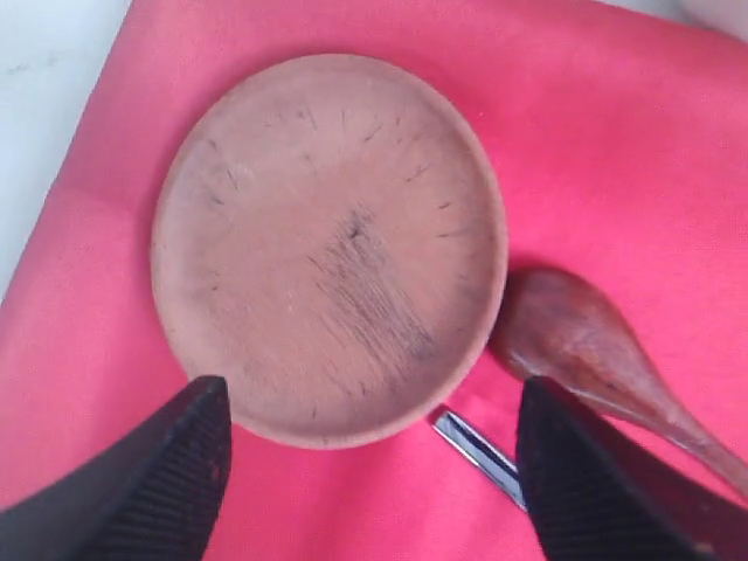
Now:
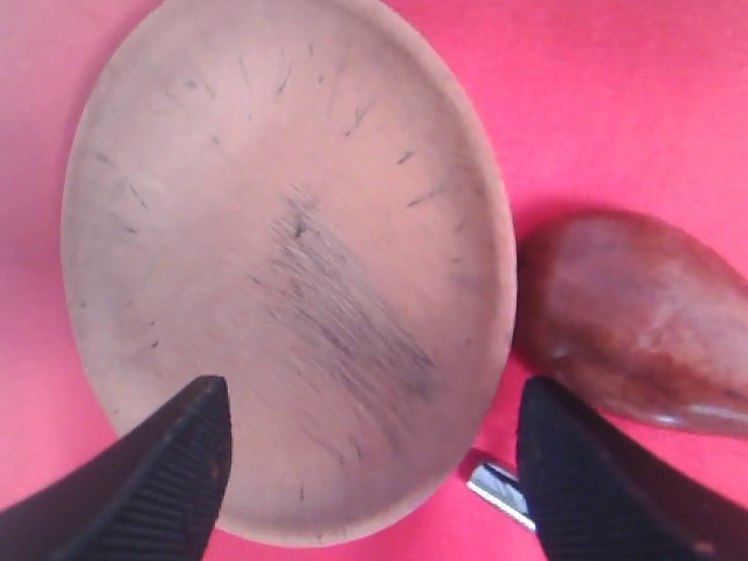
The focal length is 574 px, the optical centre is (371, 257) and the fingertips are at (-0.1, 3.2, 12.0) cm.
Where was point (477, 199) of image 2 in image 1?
[488, 242]
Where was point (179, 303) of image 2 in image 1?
[244, 262]
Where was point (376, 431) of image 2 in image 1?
[380, 379]
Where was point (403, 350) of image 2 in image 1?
[412, 328]
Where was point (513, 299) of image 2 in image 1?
[497, 308]
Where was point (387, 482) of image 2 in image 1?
[382, 413]
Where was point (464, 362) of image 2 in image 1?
[454, 342]
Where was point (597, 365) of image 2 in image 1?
[539, 356]
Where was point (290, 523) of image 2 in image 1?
[303, 431]
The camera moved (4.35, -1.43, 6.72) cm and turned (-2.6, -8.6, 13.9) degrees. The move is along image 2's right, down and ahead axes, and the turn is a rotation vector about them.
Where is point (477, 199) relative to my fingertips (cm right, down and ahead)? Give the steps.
Same point in image 1: (488, 242)
Lens distortion: small
Corrected for the turn = (488, 242) rotated by (2.6, 8.6, -13.9) degrees = (570, 175)
Parallax in x = 570 - 477 = 93 px
Pixels from centre = 570 - 371 = 199 px
Depth = (focal length · move right - pixels from centre · move ahead) / parallax = (574 · 4.35 - 199 · 6.72) / 93 = (2496.9 - 1337.28) / 93 = 1159.62 / 93 = 12.5 cm
Right of the camera = (x - centre x) · depth / focal length = (477 - 371) · 12.5 / 574 = 2.3 cm
Down from the camera = (y - centre y) · depth / focal length = (199 - 257) · 12.5 / 574 = -1.3 cm
From the fingertips = (right, down, depth) - fingertips = (2.3, -1.3, 12.5) - (-0.1, 3.2, 12.0) = (2.4, -4.5, 0.5) cm
Between the fingers? no
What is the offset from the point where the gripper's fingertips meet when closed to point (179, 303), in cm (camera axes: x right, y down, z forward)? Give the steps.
Same point in image 1: (244, 262)
Lens distortion: small
Corrected for the turn = (244, 262) rotated by (2.6, 8.6, -13.9) degrees = (333, 256)
Parallax in x = 333 - 179 = 154 px
Pixels from centre = 333 - 371 = -38 px
Depth = (focal length · move right - pixels from centre · move ahead) / parallax = (574 · 4.35 - (-38) · 6.72) / 154 = (2496.9 - (-255.36)) / 154 = 2752.26 / 154 = 17.9 cm
Right of the camera = (x - centre x) · depth / focal length = (179 - 371) · 17.9 / 574 = -6.0 cm
Down from the camera = (y - centre y) · depth / focal length = (303 - 257) · 17.9 / 574 = 1.4 cm
From the fingertips = (right, down, depth) - fingertips = (-6.0, 1.4, 17.9) - (-0.1, 3.2, 12.0) = (-5.9, -1.8, 5.9) cm
Between the fingers? no
